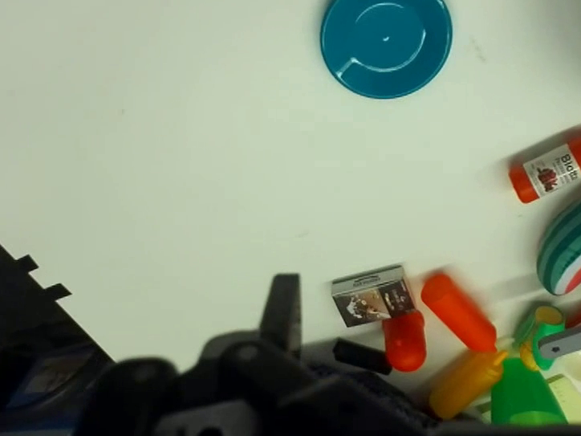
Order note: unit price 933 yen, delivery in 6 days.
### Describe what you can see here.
A pale surface is seen from above, with a round blue dish near the top and the dark, blurry gripper along the bottom. Colourful items are gathered toward the lower right, including a small printed box and red, yellow and green objects. A red container with a white label and a striped, rounded object are at the right edge.

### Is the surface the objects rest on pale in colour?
Yes, it's pale.

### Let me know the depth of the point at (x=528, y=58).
Maybe 44.4 centimetres.

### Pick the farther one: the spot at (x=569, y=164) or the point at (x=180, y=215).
That's the point at (x=180, y=215).

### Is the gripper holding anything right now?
It doesn't appear to be holding anything, though its dark, blurry parts hide some of the view near the bottom edge.

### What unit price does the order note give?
The unit price is 933 yen.

